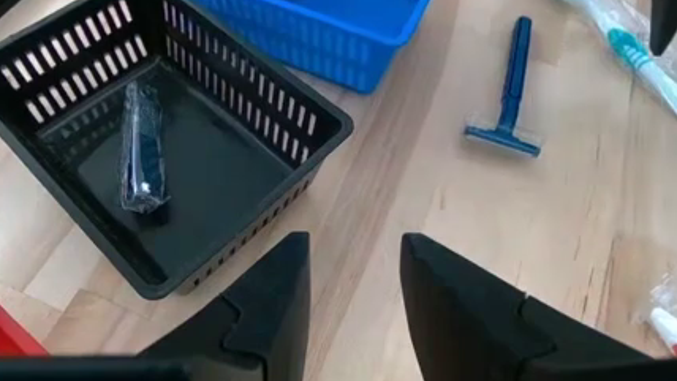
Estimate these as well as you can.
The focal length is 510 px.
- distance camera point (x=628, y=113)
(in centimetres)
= 31.3
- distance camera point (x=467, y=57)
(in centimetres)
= 32.6
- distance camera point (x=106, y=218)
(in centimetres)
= 25.0
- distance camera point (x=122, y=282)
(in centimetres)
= 23.7
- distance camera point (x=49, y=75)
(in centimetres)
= 25.7
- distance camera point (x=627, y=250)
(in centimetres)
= 26.8
